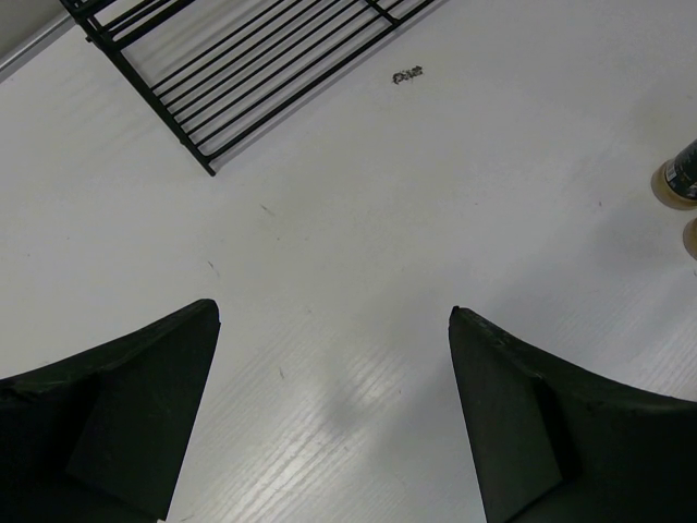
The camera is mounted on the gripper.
Right now, the bottle at pixel [673, 182] is 0.30 metres from the gripper tips.
